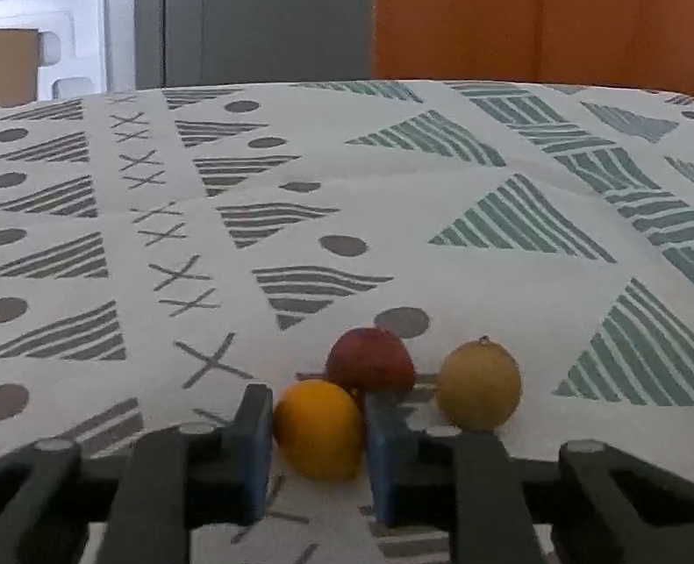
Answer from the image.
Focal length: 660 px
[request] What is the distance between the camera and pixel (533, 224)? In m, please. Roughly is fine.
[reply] 0.27 meters
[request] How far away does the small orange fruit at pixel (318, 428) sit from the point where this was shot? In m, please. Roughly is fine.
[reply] 0.14 meters
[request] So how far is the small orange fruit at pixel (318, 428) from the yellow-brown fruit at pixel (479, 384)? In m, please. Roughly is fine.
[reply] 0.05 meters
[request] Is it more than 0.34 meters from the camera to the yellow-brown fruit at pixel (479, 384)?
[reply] Nope
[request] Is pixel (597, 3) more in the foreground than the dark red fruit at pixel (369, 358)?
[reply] Nope
